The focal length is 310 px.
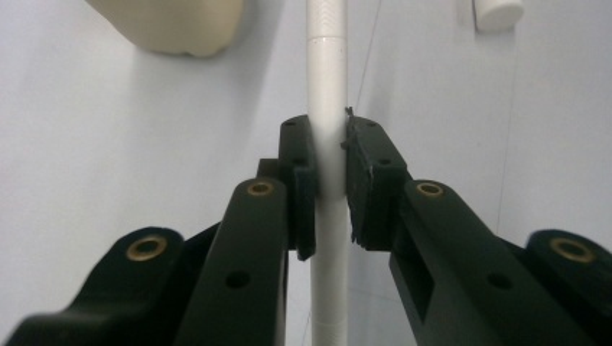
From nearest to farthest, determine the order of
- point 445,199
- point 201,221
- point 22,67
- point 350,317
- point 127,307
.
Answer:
point 127,307
point 445,199
point 350,317
point 201,221
point 22,67

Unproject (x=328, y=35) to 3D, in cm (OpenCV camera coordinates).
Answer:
(0.6, -4.0, 9.1)

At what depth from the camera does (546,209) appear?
0.569 feet

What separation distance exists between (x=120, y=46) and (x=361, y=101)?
0.180 metres

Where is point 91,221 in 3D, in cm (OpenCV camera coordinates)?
(-13.8, 3.1, 20.0)

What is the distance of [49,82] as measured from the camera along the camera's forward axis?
22.7cm

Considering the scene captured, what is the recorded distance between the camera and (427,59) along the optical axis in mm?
201

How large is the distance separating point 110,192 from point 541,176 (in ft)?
0.866

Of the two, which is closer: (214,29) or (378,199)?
(378,199)

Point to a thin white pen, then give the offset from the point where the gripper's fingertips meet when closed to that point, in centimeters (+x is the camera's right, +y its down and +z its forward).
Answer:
(326, 130), offset (0.2, -0.8, -1.3)

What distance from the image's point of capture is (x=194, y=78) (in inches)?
8.47

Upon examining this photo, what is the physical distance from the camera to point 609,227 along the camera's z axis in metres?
0.169

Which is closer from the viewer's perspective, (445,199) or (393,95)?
(445,199)

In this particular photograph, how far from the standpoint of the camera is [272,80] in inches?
8.21

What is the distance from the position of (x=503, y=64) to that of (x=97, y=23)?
288 mm

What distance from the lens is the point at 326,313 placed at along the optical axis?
105 mm

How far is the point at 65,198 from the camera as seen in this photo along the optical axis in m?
0.205

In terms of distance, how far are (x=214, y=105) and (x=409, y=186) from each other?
6.48 inches
